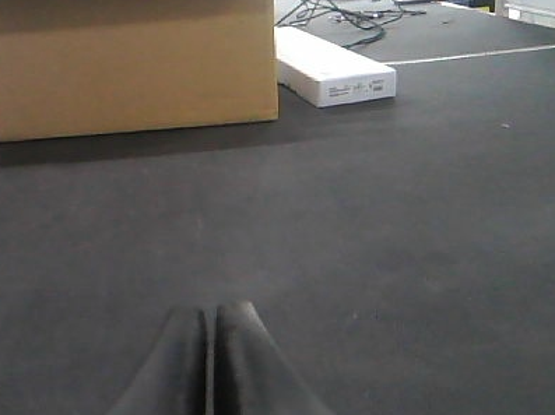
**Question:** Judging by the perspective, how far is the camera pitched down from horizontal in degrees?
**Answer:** 23°

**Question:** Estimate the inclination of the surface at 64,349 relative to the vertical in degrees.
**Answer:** 90°

